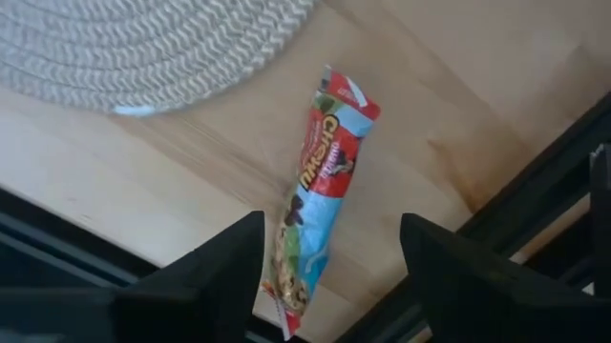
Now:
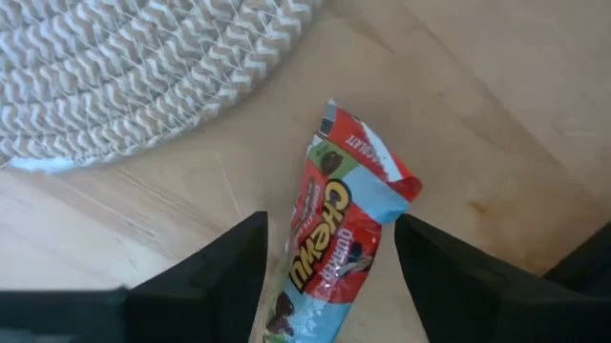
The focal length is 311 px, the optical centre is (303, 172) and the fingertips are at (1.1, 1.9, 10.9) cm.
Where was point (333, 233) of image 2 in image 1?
[327, 147]
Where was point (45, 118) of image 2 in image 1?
[139, 78]
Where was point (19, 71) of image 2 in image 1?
[126, 47]
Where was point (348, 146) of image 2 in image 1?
[338, 94]
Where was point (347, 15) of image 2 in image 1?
[337, 7]
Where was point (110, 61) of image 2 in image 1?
[183, 39]
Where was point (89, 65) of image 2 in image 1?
[169, 42]
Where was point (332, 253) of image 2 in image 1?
[327, 160]
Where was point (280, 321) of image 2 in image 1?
[293, 214]
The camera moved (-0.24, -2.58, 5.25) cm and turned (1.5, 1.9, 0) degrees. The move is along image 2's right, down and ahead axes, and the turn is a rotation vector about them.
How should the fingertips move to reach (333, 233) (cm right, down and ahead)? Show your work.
In image 1: (327, 147)
Lens distortion: small
With the camera's turn undone = (327, 147) rotated by (-1.5, -1.9, 0) degrees = (317, 155)
Disparity in y = 155 - 233 = -78 px
Pixels from centre = 155 - 172 = -17 px
Depth = (focal length · move down - pixels from centre · move ahead) / disparity = (311 · (-2.58) - (-17) · 5.25) / (-78) = (-802.38 - (-89.25)) / (-78) = -713.13 / (-78) = 9.1 cm
Right of the camera = (x - centre x) · depth / focal length = (333 - 303) · 9.1 / 311 = 0.9 cm
Down from the camera = (y - centre y) · depth / focal length = (233 - 172) · 9.1 / 311 = 1.8 cm
Offset = (right, down, depth) - fingertips = (0.9, 1.8, 9.1) - (1.1, 1.9, 10.9) = (-0.2, -0.1, -1.8) cm
If I closed now, would that point be between the fingertips? yes
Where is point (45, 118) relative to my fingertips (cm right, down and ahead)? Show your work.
In image 1: (139, 78)
Lens distortion: small
With the camera's turn undone = (139, 78) rotated by (-1.5, -1.9, 0) degrees = (127, 85)
Disparity in x = 127 - 45 = 82 px
Pixels from centre = 127 - 303 = -176 px
Depth = (focal length · move right - pixels from centre · move ahead) / disparity = (311 · (-0.24) - (-176) · 5.25) / 82 = (-74.64 - (-924)) / 82 = 849.36 / 82 = 10.4 cm
Right of the camera ≈ -8.8 cm
Down from the camera ≈ -1.8 cm
Offset = (right, down, depth) - fingertips = (-8.8, -1.8, 10.4) - (1.1, 1.9, 10.9) = (-9.9, -3.7, -0.5) cm
If I closed now, would that point be between the fingertips? no
